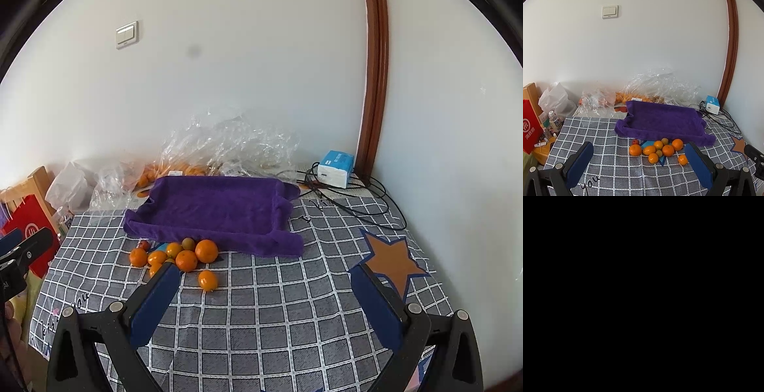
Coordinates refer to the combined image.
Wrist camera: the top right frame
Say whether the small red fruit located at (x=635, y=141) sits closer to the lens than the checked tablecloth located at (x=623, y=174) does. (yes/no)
no
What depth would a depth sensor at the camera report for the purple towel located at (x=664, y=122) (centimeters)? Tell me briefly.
Close to 46.6 centimetres.
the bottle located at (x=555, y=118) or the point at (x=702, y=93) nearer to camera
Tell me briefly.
That would be the bottle located at (x=555, y=118).
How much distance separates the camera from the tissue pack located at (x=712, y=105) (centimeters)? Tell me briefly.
It's 55.9 centimetres away.
